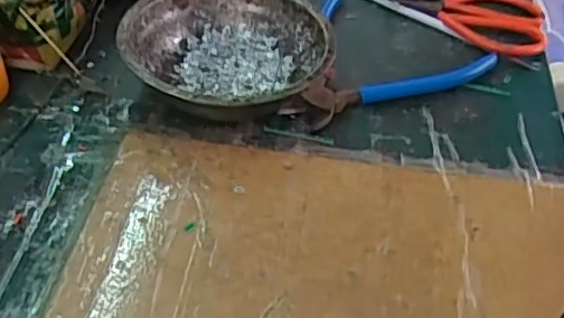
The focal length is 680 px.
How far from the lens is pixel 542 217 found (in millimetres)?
363

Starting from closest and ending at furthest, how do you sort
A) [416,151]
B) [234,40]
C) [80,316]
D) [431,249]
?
[80,316], [431,249], [416,151], [234,40]

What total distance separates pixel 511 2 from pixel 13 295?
0.398 meters

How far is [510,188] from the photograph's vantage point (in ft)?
1.246

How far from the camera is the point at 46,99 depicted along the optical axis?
41.4 centimetres

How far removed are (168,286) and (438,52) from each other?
255 millimetres

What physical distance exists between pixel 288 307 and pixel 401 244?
0.228ft

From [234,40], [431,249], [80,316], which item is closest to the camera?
[80,316]

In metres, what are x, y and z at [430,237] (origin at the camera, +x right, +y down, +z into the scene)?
(0.076, 0.040, 0.350)

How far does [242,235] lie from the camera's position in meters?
0.344

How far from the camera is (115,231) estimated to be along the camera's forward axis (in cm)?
34.0

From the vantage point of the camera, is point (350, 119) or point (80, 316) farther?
point (350, 119)

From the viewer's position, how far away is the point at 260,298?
0.319 meters

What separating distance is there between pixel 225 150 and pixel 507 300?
0.168 m

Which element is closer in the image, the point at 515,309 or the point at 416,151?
the point at 515,309

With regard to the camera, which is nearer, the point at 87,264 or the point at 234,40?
the point at 87,264

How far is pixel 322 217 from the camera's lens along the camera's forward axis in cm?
35.6

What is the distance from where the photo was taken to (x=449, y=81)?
0.439 m

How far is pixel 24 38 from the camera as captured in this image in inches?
16.35

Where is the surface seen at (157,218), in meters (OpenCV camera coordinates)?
(-0.064, 0.031, 0.349)

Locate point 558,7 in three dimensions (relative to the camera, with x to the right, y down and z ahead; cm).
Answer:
(24.7, -13.5, 60.5)

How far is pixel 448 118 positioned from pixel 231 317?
0.639 ft

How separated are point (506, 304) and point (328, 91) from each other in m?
0.164
